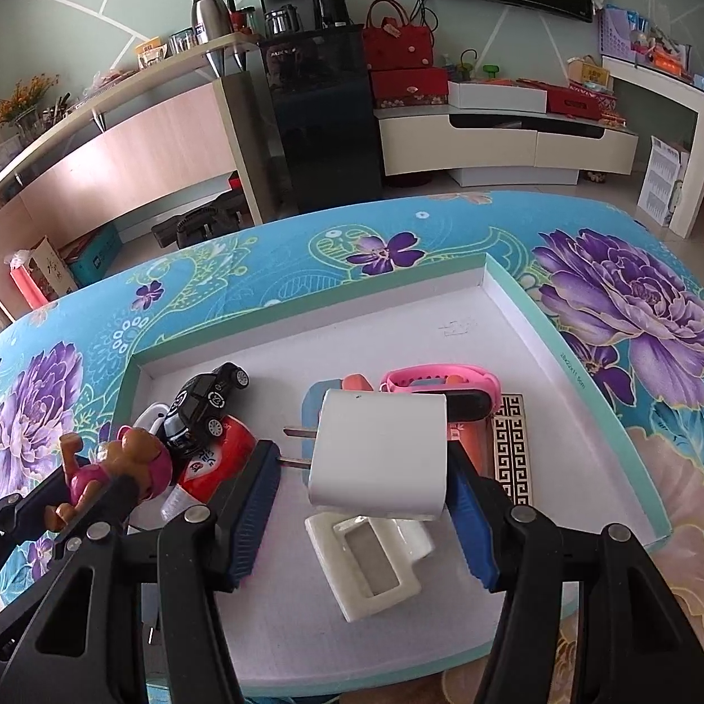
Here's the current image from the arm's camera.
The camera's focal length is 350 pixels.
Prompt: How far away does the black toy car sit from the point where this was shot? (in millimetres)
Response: 172 millimetres

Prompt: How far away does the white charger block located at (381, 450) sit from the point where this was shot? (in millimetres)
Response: 103 millimetres

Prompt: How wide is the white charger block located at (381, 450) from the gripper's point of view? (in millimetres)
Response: 41 millimetres

